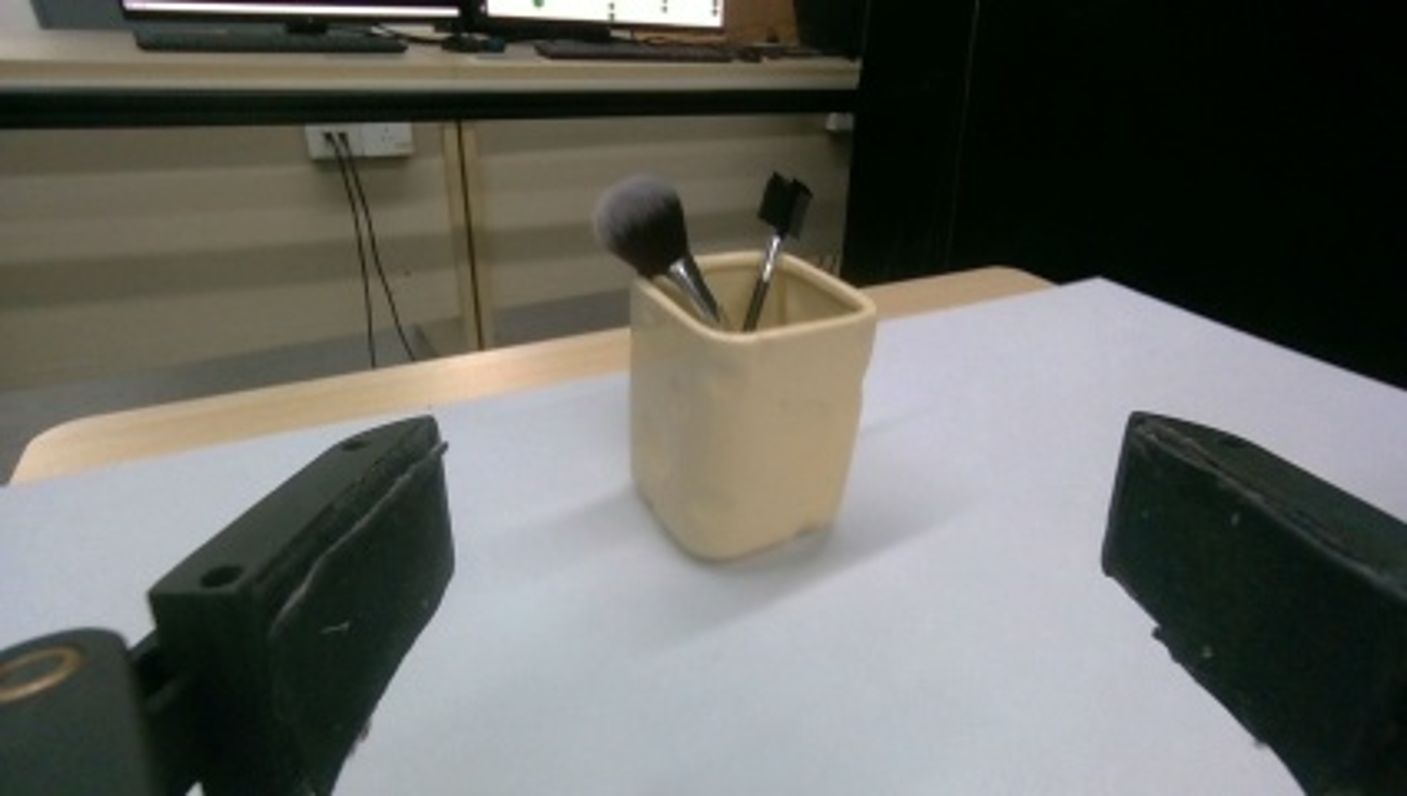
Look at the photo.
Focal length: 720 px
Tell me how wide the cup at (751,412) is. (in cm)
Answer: 10 cm
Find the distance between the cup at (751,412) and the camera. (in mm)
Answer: 265 mm
